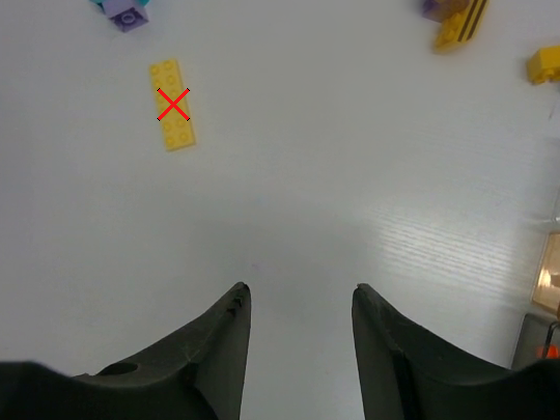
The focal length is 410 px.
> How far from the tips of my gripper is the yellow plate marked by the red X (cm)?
Distance from the fingertips to the yellow plate marked by the red X: 35 cm.
